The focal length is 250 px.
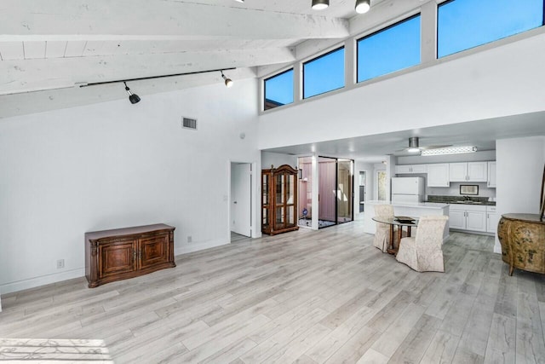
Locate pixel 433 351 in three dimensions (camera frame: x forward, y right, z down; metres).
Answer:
(2.19, 1.43, 1.50)

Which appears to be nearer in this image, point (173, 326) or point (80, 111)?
point (173, 326)

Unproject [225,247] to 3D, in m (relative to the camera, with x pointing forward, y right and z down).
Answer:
(5.57, -1.07, 1.48)

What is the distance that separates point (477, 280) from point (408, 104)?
2.87 m

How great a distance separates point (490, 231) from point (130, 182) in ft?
28.2

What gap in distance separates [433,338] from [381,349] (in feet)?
1.90

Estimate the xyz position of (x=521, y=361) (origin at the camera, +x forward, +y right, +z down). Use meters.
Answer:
(2.05, 2.07, 1.49)

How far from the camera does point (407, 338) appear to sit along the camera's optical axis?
7.74 ft

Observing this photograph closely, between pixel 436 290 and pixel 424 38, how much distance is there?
3706 mm

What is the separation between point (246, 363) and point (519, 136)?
604 centimetres

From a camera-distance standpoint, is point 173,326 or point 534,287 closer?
point 173,326

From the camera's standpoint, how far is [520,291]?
3346mm

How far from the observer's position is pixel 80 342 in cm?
233

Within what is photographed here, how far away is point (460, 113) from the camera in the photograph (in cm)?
344

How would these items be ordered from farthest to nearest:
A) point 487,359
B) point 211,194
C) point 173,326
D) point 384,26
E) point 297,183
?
point 297,183
point 211,194
point 384,26
point 173,326
point 487,359

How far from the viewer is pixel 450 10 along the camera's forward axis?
3.69 meters

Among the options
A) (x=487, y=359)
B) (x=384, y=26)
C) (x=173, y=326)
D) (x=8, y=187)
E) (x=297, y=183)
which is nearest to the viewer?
(x=487, y=359)

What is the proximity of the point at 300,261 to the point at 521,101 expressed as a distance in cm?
387

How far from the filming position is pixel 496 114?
318 cm

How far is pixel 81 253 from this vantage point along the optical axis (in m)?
3.91

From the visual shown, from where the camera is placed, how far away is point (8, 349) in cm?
223

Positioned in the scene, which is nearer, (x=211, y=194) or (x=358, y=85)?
(x=358, y=85)

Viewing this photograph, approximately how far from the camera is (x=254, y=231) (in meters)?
6.53
